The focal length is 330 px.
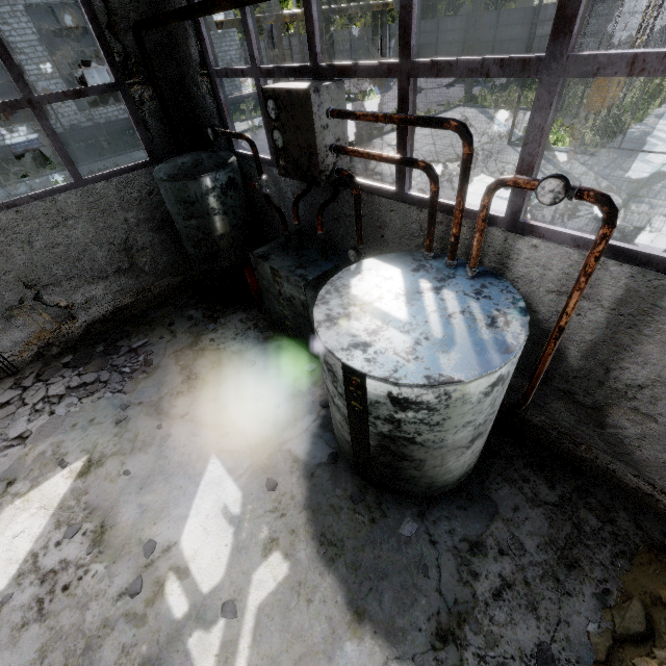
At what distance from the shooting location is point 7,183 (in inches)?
666

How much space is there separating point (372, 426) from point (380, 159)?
275cm

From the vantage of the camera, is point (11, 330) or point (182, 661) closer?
point (182, 661)

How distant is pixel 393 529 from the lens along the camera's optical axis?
3750 mm

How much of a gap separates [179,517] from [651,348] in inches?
205

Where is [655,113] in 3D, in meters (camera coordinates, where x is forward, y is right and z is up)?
(14.56, 14.08, 9.58)

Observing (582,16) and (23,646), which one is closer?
(582,16)

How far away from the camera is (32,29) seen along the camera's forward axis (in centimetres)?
1941

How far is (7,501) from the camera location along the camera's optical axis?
4.47 m

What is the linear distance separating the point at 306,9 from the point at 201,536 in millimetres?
5990

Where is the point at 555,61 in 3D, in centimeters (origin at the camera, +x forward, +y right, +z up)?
(235, 157, 191)

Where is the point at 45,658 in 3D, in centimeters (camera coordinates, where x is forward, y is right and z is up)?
(325, -281, -317)

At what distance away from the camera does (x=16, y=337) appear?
241 inches

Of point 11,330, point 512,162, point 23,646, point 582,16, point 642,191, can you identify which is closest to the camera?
point 582,16

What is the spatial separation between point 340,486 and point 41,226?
6.46 metres

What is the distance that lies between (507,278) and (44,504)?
634 centimetres

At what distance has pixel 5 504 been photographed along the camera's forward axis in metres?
4.44

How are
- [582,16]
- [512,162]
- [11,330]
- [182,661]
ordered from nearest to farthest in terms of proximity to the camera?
[582,16]
[182,661]
[11,330]
[512,162]

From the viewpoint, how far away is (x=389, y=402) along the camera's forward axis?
9.11 ft

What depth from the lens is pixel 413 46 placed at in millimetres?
3010

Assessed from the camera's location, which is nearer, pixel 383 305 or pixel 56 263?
pixel 383 305

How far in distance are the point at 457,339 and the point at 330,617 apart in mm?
2956

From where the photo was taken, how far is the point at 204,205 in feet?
18.7
